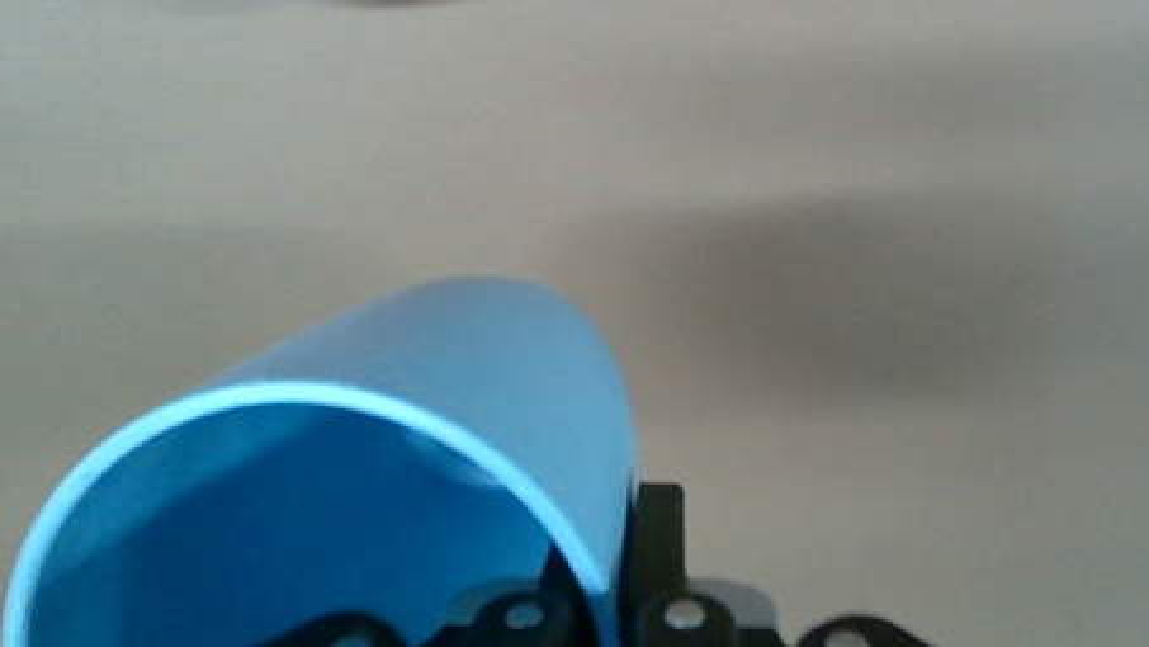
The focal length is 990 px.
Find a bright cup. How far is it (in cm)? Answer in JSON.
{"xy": [399, 460], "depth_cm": 21.8}
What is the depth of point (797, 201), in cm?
36.8
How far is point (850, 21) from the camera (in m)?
0.353
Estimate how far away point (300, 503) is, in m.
0.190
